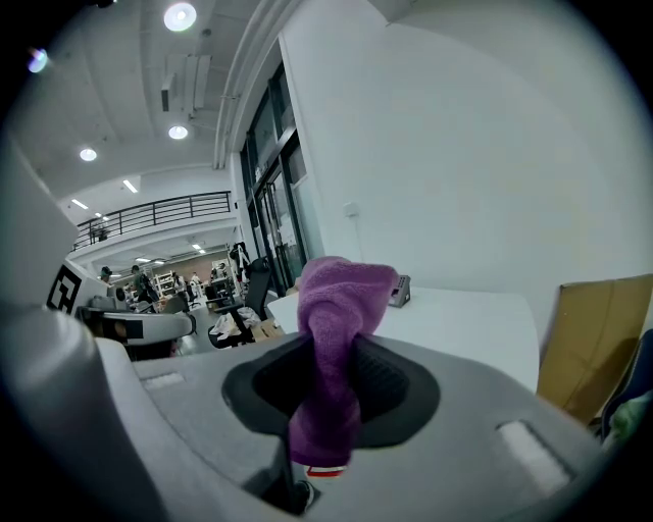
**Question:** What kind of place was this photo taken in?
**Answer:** a large indoor workspace with white walls

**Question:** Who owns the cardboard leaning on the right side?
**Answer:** The photo doesn't show who owns the cardboard, so I can't tell.

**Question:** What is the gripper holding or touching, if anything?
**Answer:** a purple cloth

**Question:** How far is point <205, 190> from where the picture was taken (cm)? Roughly is fine. Spell it out.
**Answer:** Four hundred fifty-nine centimetres

